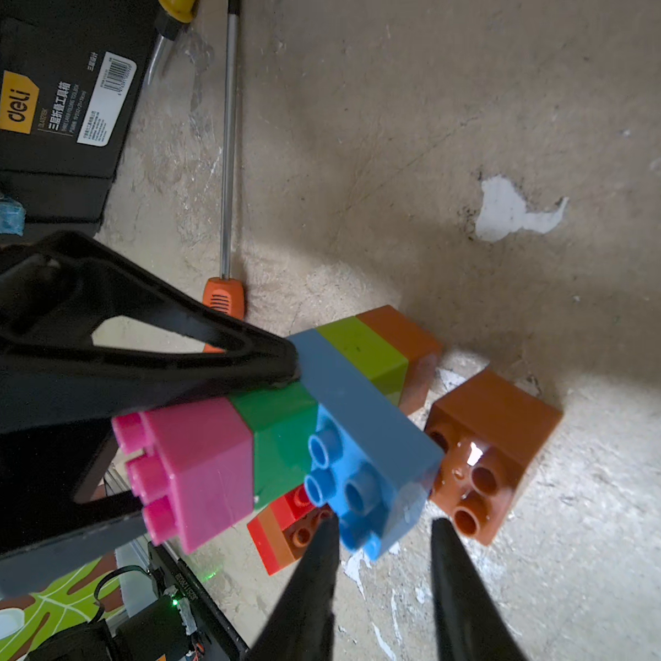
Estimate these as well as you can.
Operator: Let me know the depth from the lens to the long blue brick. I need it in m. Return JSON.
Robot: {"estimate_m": 0.095}
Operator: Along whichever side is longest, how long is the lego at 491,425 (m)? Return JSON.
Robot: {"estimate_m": 0.046}
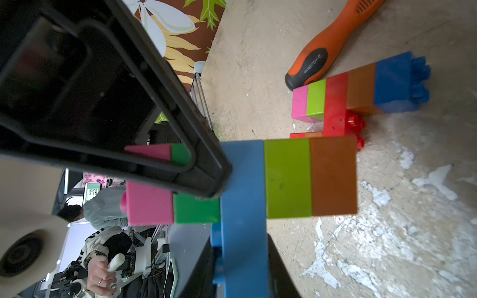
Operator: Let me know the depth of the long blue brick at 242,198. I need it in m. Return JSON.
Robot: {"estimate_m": 0.070}
